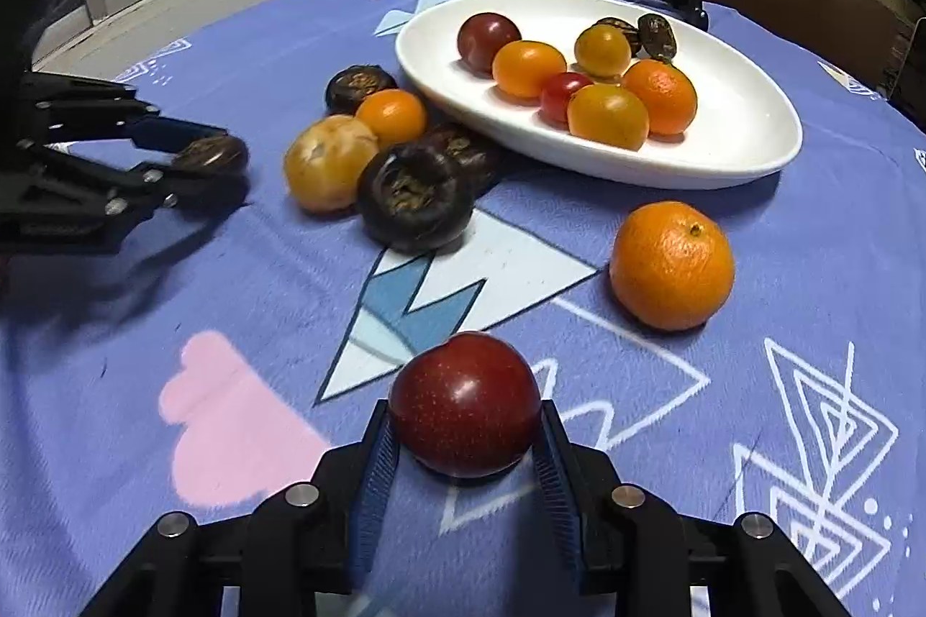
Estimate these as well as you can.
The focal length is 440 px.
Since the dark red plum won't move, the white oval plate @ column 738, row 128 must go to the left in the image to meet it.
the depth move for the white oval plate @ column 738, row 128 to reach the dark red plum, relative to the camera, is closer
Along the image's vertical axis, the dark red plum is displaced from the white oval plate @ column 738, row 128 in this direction: down.
